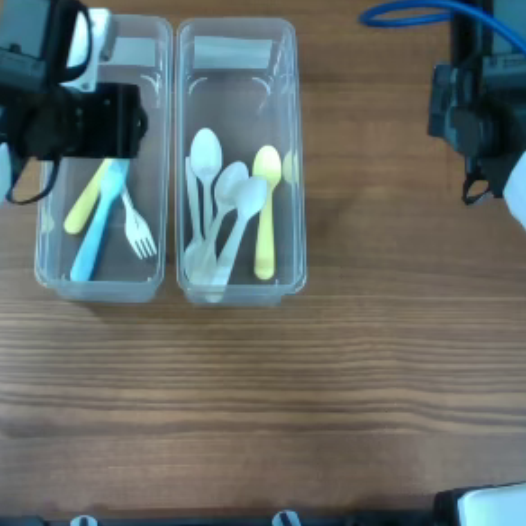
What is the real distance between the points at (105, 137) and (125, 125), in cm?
2.5
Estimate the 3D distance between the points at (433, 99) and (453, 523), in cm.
37.0
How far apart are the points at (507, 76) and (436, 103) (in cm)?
16.5
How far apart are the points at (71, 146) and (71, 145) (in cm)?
0.5
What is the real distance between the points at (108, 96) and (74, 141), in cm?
5.0
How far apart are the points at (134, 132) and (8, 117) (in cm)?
20.3
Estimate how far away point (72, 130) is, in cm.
68.5
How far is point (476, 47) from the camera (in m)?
0.596
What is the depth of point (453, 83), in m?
0.713
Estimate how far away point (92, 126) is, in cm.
71.6
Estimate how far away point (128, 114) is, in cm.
72.8
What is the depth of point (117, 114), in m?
0.710
